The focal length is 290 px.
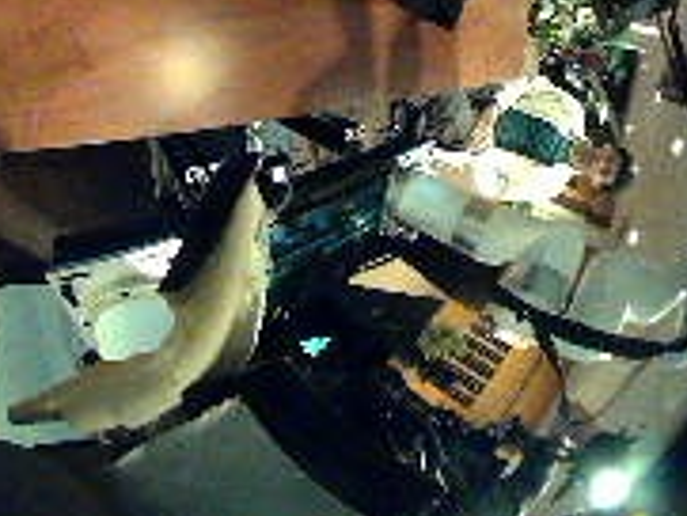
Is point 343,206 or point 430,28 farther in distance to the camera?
point 343,206

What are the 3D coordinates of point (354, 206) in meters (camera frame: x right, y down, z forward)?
(0.018, -0.076, 0.453)

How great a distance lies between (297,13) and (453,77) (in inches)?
12.24

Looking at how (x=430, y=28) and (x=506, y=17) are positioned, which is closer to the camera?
(x=430, y=28)

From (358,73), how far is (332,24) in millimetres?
59

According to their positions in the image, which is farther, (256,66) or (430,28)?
(430,28)

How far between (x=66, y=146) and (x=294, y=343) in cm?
42.4

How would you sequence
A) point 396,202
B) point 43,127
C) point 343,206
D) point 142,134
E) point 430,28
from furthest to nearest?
point 396,202
point 343,206
point 430,28
point 142,134
point 43,127

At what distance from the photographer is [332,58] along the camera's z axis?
0.191 metres

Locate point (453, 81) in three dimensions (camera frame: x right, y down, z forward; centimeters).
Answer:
(17.8, -23.9, 37.0)

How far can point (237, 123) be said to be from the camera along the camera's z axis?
0.562ft

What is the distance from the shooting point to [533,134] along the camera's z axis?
41.75 inches

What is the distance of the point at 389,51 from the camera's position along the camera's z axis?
0.234 metres

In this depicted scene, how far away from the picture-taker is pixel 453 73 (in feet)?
1.174

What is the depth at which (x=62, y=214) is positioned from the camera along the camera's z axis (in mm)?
664

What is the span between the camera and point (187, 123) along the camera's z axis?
0.482 ft

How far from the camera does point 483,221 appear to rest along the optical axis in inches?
17.33

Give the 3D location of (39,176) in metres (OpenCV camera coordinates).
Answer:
(-0.844, -0.098, 0.543)

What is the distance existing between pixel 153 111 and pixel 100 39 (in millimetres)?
52

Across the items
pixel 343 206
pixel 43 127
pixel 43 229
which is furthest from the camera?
pixel 43 229

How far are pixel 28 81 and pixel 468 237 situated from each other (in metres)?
0.518

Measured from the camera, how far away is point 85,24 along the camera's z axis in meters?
0.070

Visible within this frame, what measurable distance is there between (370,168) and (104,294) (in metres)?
0.368
